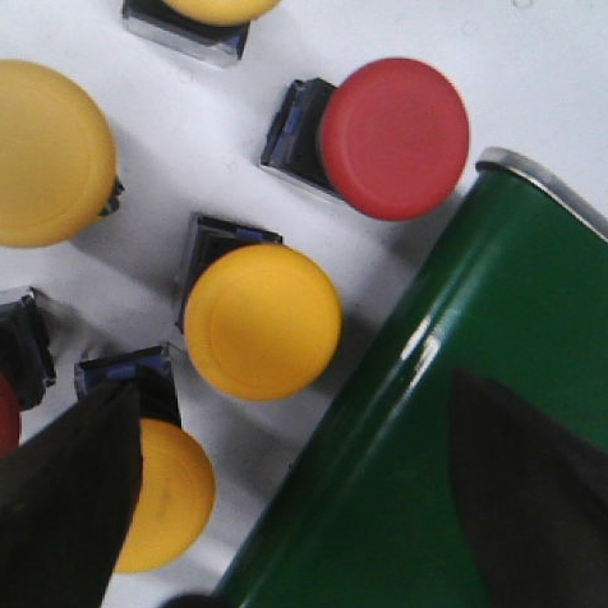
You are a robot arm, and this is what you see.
> is the glossy red button located at (396, 121) too wide for a gripper opening of 5 cm?
No.
> Someone wants to drag the yellow button located at (18, 152) to the glossy red button located at (396, 121). Do they drag it right or left in the picture?
Right.
